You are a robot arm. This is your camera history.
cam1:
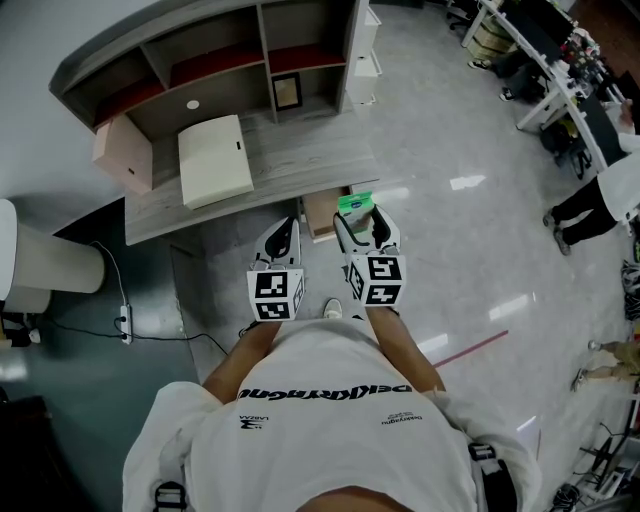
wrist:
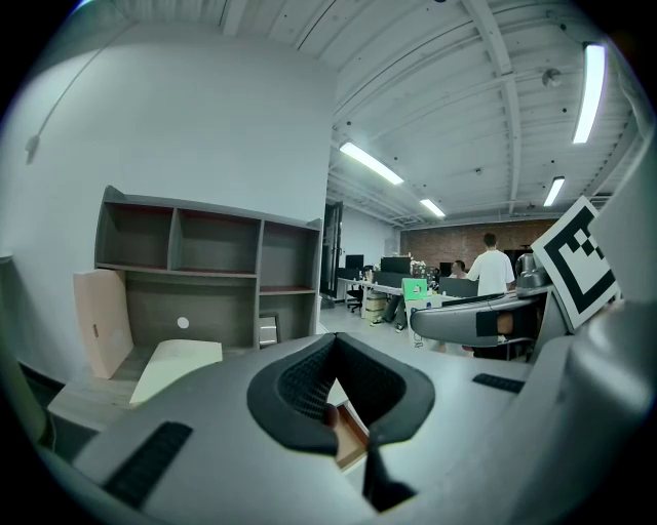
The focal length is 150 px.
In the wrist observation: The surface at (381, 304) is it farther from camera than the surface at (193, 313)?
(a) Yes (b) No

a

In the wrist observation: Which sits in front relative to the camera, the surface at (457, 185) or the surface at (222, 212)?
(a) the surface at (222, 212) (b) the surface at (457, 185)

a

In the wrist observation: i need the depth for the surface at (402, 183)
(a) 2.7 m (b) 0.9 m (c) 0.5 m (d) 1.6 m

a

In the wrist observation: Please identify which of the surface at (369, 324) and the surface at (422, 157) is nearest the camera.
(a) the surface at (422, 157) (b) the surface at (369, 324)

a

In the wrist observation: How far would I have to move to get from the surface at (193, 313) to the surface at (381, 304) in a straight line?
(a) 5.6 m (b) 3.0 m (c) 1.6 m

b

